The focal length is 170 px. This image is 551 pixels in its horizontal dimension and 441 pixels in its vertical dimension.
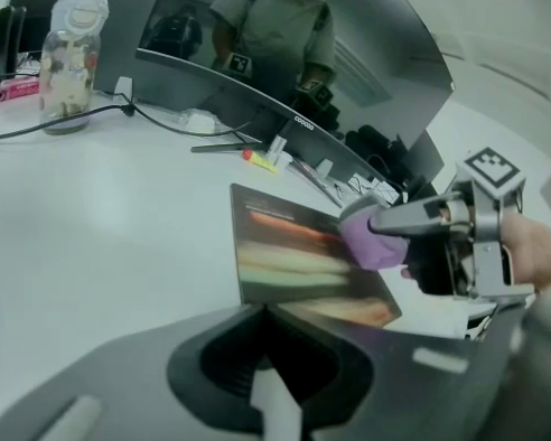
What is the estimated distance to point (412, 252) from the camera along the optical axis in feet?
0.608

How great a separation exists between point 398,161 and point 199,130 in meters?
0.996

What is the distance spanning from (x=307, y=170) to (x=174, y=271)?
0.357 m

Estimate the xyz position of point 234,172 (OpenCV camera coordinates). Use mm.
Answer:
(-62, -73, 247)

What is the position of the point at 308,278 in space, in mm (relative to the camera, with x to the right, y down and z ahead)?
(33, 57, 162)

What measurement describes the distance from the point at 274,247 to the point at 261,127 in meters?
0.331

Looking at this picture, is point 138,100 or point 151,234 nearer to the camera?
point 151,234

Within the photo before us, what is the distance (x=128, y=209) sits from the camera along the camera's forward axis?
111mm

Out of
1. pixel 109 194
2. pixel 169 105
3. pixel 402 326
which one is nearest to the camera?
pixel 109 194

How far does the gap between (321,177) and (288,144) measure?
5.79 inches

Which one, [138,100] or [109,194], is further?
[138,100]

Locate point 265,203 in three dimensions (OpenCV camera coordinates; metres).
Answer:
(-0.013, -0.023, 0.224)

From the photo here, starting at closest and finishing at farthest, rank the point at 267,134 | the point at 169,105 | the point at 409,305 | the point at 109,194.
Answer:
the point at 109,194
the point at 409,305
the point at 169,105
the point at 267,134

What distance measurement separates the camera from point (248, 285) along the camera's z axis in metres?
0.122

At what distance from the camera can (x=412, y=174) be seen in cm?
80.2

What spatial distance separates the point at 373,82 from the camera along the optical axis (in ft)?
7.533

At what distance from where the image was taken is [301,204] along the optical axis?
287mm

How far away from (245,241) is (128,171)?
147 mm

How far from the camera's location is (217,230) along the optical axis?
150 millimetres

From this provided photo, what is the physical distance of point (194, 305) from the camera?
93 mm

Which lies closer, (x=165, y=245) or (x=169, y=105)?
(x=165, y=245)

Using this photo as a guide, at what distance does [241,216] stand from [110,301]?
13.6cm

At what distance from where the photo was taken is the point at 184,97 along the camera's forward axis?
0.275 meters
